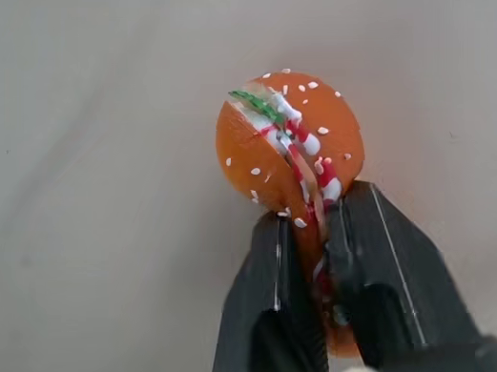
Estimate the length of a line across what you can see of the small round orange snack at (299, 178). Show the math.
Real size ≈ 2.8 cm
Endpoints: (265, 206), (359, 132)
Apparent size = √((359 − 265)² + (206 − 132)²) = 120 px
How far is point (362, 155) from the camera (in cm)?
8.9
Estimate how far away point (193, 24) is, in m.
0.113
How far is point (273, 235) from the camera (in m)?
0.077
